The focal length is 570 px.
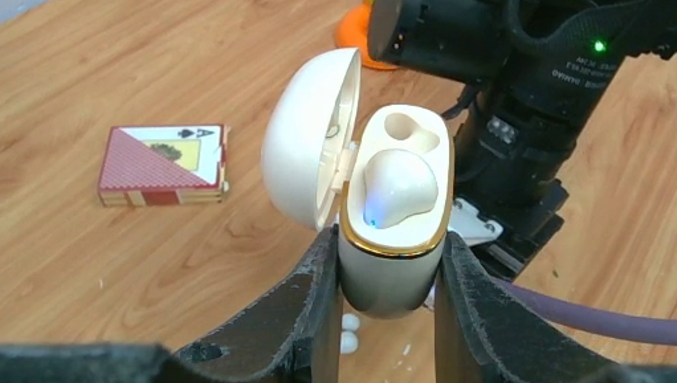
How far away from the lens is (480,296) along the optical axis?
0.099m

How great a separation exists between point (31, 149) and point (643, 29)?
0.463 m

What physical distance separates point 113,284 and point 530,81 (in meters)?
0.321

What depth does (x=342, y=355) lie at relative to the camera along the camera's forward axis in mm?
394

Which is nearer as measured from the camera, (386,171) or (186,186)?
(386,171)

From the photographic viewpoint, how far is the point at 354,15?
57.8 cm

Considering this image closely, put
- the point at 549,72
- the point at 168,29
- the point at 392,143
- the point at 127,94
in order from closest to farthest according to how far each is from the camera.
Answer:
the point at 392,143 < the point at 549,72 < the point at 127,94 < the point at 168,29

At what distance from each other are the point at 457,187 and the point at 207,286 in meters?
0.212

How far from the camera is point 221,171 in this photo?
1.499 feet

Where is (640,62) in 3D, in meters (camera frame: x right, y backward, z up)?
(0.322, -0.576, 0.137)

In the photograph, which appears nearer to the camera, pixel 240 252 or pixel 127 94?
pixel 240 252

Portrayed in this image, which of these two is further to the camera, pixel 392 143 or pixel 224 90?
pixel 224 90

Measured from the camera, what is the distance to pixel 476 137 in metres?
0.282

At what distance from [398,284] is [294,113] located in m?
0.039

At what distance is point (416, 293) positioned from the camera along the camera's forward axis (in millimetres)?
117

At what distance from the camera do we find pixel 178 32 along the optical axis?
57.9 cm

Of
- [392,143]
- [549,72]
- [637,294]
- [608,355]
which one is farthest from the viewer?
[637,294]

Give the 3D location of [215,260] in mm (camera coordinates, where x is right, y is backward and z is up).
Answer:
(-89, -435, -50)

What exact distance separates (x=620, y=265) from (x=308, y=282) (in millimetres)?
404

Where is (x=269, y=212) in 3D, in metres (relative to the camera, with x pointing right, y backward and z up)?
(-0.053, -0.461, -0.016)

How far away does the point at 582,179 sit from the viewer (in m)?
0.486

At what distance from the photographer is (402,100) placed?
0.535 meters

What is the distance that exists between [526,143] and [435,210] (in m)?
0.174
